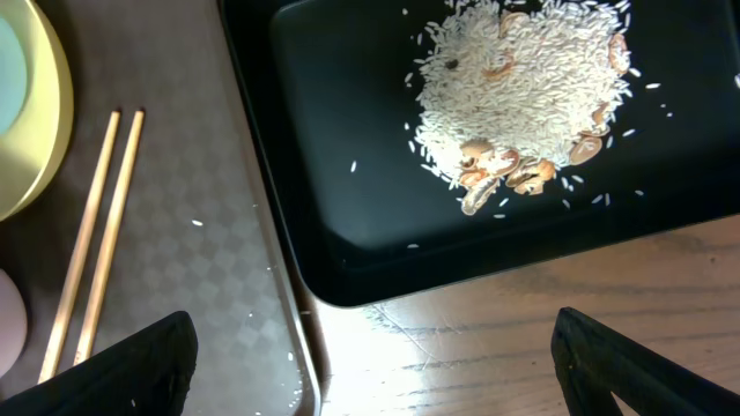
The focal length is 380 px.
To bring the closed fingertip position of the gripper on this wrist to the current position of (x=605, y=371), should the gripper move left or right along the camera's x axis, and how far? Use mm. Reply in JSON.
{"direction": "right", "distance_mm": 48}

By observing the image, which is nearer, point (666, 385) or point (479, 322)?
point (666, 385)

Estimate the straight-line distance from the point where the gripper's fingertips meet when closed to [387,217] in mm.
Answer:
141

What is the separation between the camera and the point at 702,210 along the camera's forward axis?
0.190 meters

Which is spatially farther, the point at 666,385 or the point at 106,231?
the point at 106,231

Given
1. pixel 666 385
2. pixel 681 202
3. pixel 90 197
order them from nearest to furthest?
1. pixel 666 385
2. pixel 681 202
3. pixel 90 197

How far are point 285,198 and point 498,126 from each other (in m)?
0.129

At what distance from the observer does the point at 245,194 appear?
0.779 ft

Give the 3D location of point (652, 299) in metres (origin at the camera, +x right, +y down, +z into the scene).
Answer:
(0.174, 0.057, 0.225)

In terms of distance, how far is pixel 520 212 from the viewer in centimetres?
22.4

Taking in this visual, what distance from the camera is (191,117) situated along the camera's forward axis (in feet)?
0.774

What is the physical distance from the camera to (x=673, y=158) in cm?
21.4

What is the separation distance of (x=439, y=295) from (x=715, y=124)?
0.184 m

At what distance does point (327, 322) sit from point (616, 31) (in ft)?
0.797

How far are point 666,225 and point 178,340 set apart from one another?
22.0 centimetres

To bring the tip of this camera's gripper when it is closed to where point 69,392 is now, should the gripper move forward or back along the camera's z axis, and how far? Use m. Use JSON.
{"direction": "back", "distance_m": 0.036}

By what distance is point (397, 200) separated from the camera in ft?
0.755

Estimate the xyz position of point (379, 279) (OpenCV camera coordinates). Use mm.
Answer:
(8, 43, 224)

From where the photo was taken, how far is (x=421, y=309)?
0.238 metres

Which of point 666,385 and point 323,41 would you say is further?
point 323,41

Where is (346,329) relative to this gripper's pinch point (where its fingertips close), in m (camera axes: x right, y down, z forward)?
(-0.013, 0.045, 0.149)

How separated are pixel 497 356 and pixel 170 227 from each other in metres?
0.227

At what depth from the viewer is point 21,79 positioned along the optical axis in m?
0.238

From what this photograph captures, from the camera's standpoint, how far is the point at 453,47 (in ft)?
0.709

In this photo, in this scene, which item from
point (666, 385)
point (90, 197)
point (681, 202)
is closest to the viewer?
point (666, 385)

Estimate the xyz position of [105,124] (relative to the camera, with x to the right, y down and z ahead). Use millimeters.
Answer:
(-170, -54, 242)

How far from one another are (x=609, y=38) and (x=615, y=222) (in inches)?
4.06
